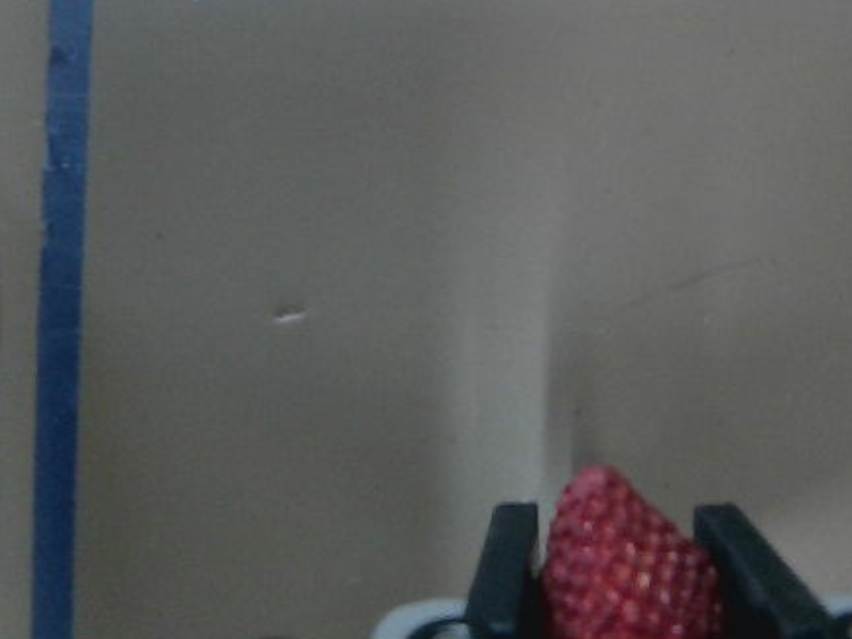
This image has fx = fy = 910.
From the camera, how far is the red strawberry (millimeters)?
Around 131 mm.
